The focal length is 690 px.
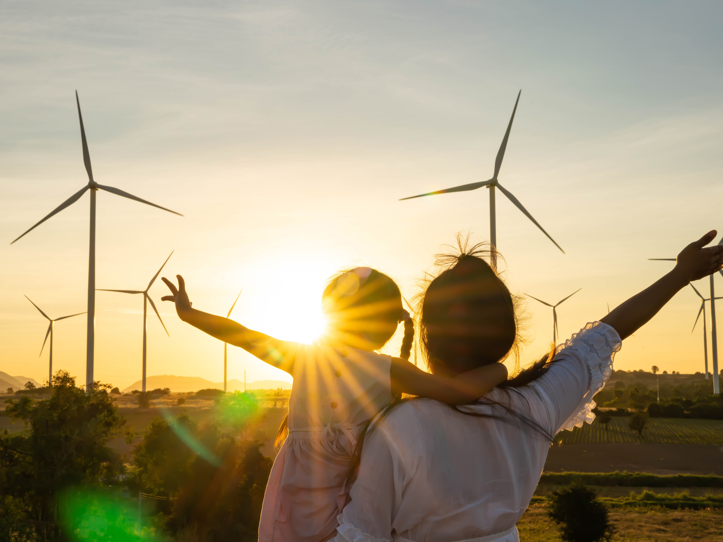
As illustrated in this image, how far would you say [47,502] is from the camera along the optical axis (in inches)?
1576

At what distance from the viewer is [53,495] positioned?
3947 centimetres

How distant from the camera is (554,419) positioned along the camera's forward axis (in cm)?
356

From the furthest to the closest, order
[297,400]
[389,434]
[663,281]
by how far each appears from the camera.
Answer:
[663,281]
[297,400]
[389,434]

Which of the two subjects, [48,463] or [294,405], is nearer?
[294,405]

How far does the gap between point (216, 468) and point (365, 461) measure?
5442 cm

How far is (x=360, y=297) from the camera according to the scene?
435 centimetres

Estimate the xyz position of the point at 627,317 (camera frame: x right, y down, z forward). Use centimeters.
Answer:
(158, 28, 408)

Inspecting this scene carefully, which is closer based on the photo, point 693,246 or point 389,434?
point 389,434

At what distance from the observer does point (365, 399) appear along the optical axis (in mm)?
3344

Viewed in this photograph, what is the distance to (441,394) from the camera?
10.2 ft

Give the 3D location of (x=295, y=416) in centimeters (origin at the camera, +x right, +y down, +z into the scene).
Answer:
(-34, 76, 355)

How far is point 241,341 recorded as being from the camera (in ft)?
12.1

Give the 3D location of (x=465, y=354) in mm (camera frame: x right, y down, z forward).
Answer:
(522, 417, 3436)

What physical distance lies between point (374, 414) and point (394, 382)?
0.19m

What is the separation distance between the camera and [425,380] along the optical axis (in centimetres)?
319

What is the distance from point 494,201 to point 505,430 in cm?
2845

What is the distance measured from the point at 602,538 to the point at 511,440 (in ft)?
198

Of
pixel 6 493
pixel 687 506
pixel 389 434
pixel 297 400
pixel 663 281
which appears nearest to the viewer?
pixel 389 434

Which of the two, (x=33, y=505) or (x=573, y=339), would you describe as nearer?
(x=573, y=339)

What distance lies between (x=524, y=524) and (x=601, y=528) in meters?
10.2

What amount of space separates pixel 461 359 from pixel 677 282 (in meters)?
1.64

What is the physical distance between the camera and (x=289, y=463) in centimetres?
360
